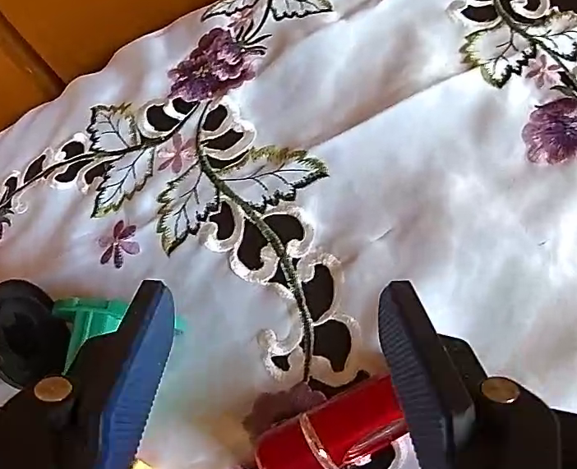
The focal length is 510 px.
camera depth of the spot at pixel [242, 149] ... 26.3 cm
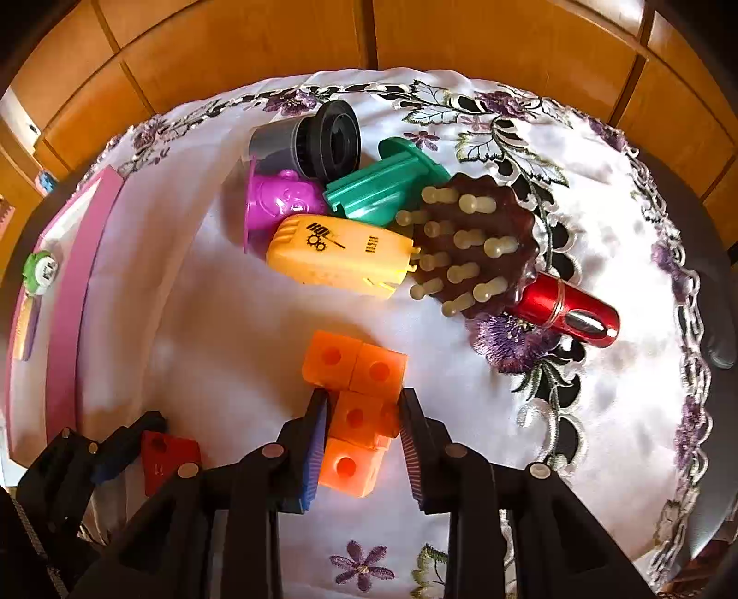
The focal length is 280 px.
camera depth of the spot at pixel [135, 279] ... 14.9 cm
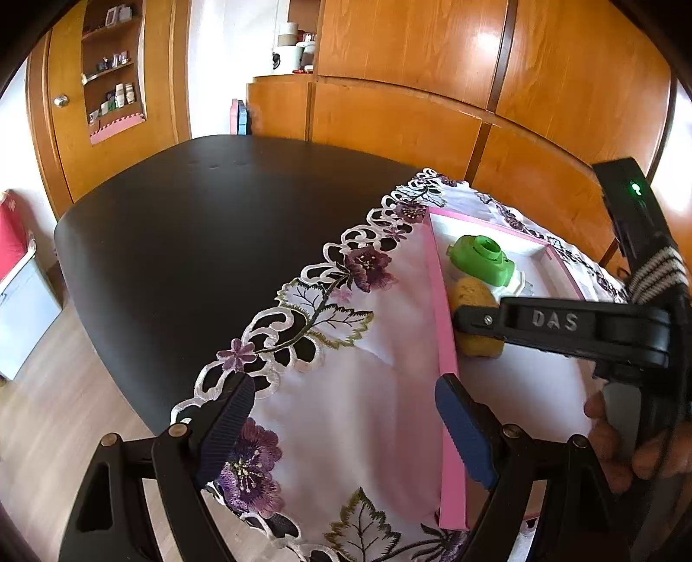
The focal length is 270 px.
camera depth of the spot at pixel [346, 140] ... 51.2 cm
